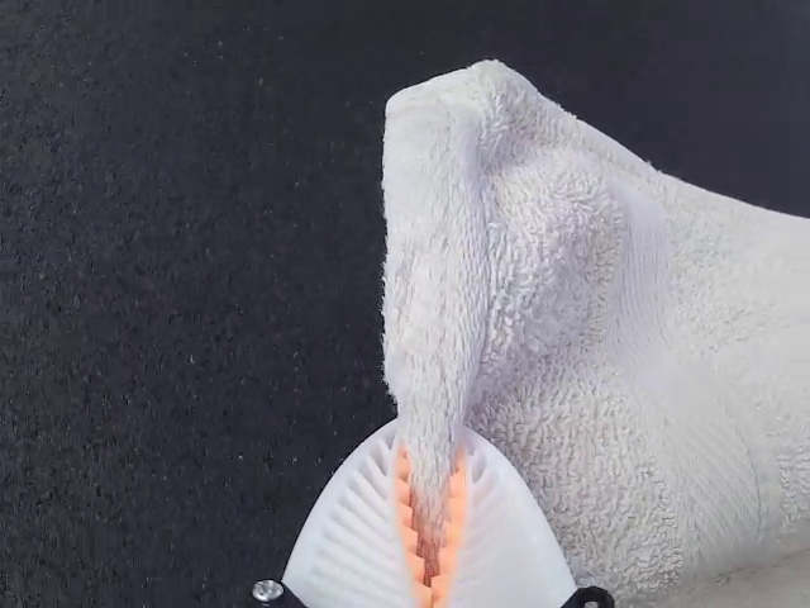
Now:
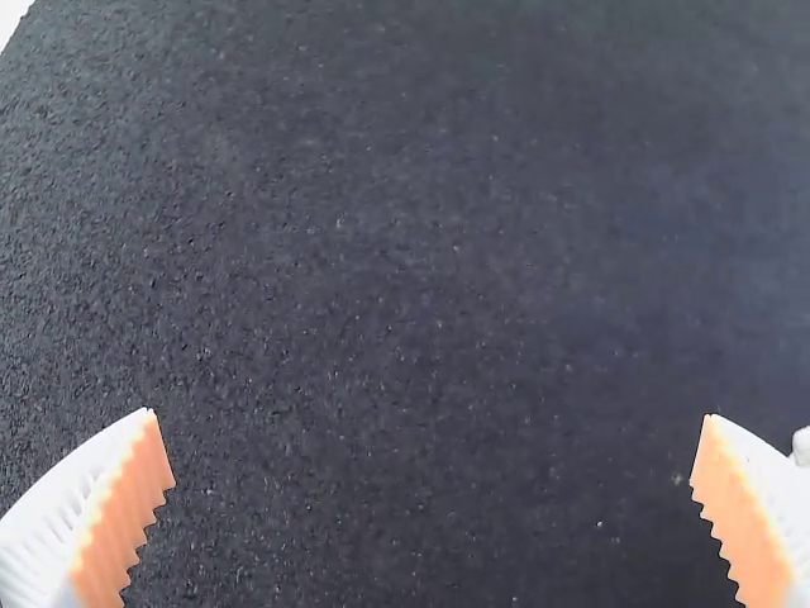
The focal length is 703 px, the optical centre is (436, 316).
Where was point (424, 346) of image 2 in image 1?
[179, 395]
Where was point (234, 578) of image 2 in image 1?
out of view
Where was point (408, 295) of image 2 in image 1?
[153, 331]
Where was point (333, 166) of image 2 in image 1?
[63, 177]
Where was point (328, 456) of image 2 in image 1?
[99, 550]
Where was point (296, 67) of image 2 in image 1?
[30, 57]
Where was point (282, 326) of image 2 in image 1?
[28, 403]
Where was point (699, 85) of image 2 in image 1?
out of view
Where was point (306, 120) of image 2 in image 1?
[36, 125]
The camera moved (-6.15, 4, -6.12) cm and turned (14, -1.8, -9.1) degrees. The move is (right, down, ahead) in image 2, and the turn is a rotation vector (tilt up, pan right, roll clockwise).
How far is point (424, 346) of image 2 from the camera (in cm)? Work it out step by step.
In image 1: (179, 395)
Lens distortion: too large to triangulate
Depth ~ 22.0 cm
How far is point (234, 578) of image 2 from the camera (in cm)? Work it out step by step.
In image 1: out of view, so can't triangulate
Depth ~ 17.2 cm
